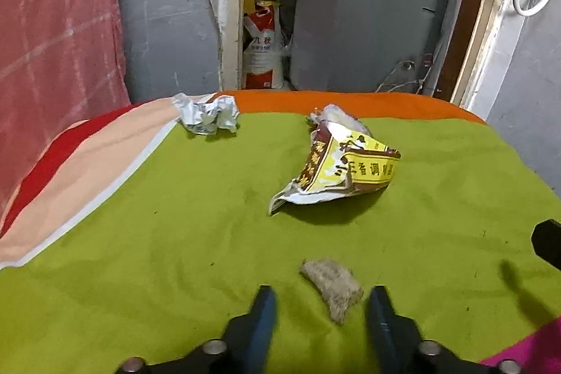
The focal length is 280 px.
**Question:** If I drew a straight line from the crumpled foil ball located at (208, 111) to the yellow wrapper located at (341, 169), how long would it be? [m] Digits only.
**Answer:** 0.108

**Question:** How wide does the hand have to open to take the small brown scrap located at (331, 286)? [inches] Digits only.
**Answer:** 0.7

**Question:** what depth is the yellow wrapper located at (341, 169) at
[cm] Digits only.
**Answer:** 15.3

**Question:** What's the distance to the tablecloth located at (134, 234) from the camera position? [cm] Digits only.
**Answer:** 12.8

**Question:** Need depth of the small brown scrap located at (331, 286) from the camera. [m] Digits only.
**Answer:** 0.123

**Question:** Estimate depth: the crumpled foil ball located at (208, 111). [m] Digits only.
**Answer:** 0.180

